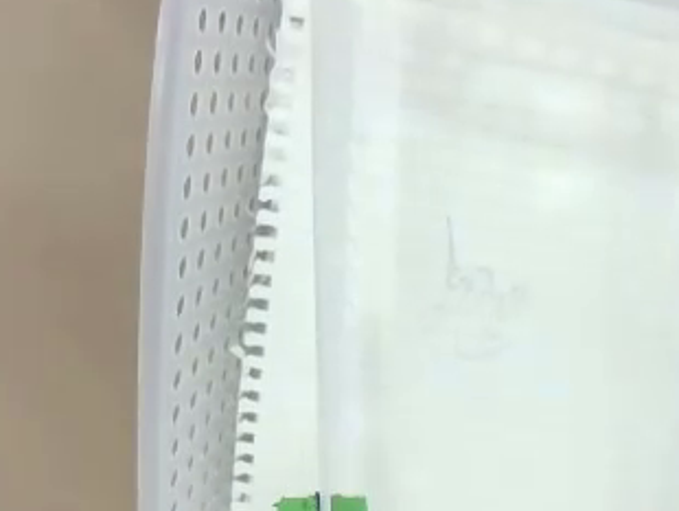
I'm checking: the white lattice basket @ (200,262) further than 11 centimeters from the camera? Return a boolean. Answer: True
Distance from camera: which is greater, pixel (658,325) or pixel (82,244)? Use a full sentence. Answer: From the camera's viewpoint, the farther of pixel (658,325) and pixel (82,244) is pixel (82,244).
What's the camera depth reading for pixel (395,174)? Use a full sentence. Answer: The image puts pixel (395,174) at a depth of 25.7 centimeters.
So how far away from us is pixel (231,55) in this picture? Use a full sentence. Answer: In this image, the depth of pixel (231,55) is roughly 23.7 centimeters.
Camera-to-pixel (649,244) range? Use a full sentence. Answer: From where the picture was taken, pixel (649,244) is about 25.0 centimeters away.
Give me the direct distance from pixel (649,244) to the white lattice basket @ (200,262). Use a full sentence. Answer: As the crow flies, pixel (649,244) to the white lattice basket @ (200,262) is 14.5 centimeters.
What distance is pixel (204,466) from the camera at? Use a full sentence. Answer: The distance between the camera and pixel (204,466) comes out to 27.5 centimeters.
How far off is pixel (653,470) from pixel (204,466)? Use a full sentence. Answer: Pixel (204,466) and pixel (653,470) sit about 16.4 centimeters from each other.
